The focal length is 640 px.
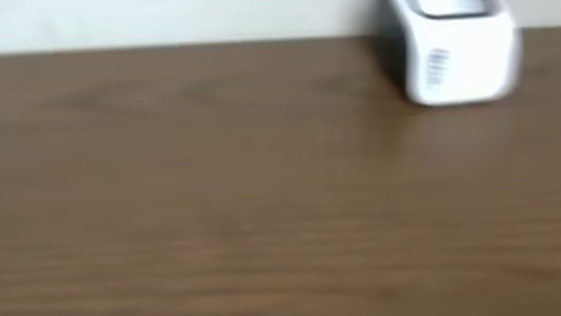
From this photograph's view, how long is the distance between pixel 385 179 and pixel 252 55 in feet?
0.70

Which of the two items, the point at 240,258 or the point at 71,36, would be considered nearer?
the point at 240,258

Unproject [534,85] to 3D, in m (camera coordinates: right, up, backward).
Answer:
(0.217, 0.062, -0.543)

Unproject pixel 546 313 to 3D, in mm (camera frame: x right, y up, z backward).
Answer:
(137, -79, -315)

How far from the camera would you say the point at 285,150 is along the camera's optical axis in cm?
44.2

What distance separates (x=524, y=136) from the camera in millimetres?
469

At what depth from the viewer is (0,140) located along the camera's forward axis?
446 millimetres

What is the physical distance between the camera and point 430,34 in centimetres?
47.9

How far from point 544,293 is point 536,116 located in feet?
0.68

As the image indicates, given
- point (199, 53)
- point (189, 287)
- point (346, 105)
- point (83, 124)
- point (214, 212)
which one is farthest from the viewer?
point (199, 53)

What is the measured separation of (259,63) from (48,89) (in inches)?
6.82

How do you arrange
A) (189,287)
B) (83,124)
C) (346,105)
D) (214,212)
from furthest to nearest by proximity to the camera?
(346,105) → (83,124) → (214,212) → (189,287)

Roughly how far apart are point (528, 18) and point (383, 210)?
0.38 metres

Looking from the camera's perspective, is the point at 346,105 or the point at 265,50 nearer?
the point at 346,105

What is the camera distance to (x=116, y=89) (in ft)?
1.69

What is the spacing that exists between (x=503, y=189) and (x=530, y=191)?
0.02 m

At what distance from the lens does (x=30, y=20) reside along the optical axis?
22.27 inches

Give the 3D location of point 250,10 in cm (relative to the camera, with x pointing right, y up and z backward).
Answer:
(-2.7, 13.3, -60.1)

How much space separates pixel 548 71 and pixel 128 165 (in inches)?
14.85

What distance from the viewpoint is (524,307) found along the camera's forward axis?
0.32 m

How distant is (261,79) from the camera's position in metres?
0.54

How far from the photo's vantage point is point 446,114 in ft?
1.62

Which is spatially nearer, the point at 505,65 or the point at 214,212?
the point at 214,212
